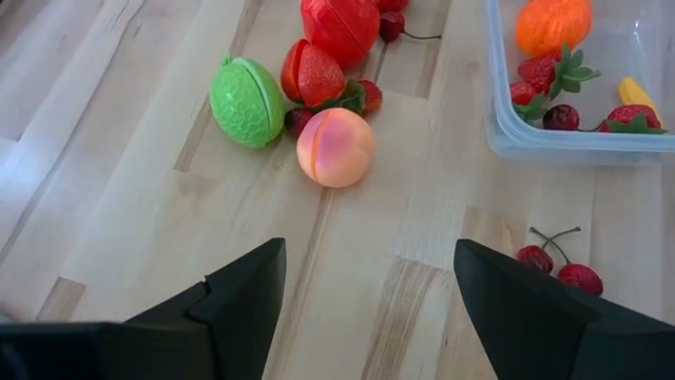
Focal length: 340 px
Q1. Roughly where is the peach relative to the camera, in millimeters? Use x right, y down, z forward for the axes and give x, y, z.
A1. (-3, -33, 220)

